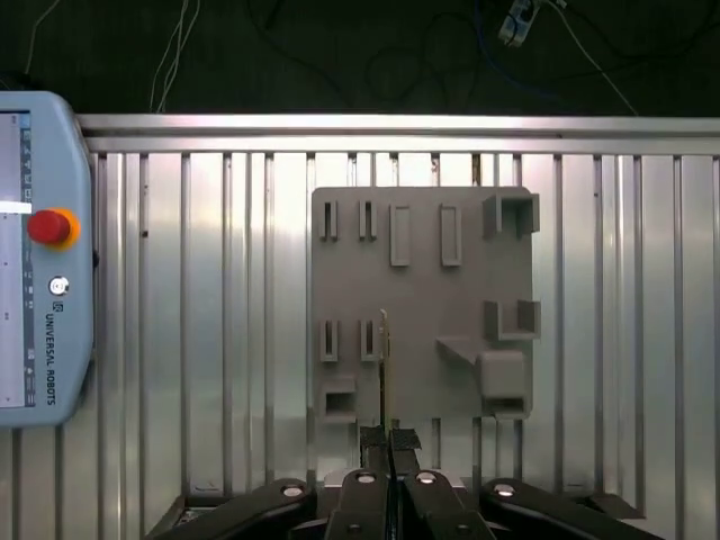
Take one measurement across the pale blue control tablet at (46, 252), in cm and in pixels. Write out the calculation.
Real size ≈ 29.2 cm
Opposite edges: (46, 92), (46, 424)
Size in the image = 424 - 92 = 332 px
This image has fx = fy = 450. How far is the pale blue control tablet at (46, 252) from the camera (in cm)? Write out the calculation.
Distance from the camera = focal length × real size / size in the image = 450 × 29.2 / 332 = 39.6 cm
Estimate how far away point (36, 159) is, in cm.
38.8
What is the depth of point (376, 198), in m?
0.418
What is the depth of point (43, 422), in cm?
38.6
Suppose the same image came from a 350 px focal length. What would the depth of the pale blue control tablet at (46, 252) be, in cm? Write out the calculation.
Distance from the camera = focal length × real size / size in the image = 350 × 29.2 / 332 = 30.8 cm
